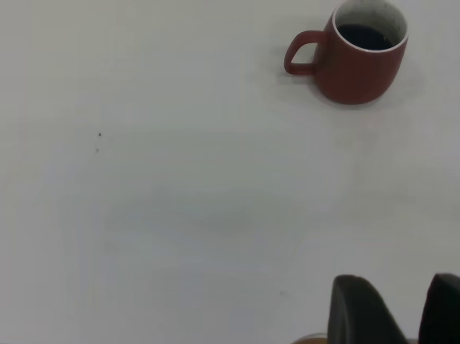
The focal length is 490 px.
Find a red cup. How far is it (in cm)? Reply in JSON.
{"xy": [359, 60], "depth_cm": 51.8}
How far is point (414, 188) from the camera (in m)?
0.53
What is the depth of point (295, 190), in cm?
53.0
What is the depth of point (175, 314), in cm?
47.2
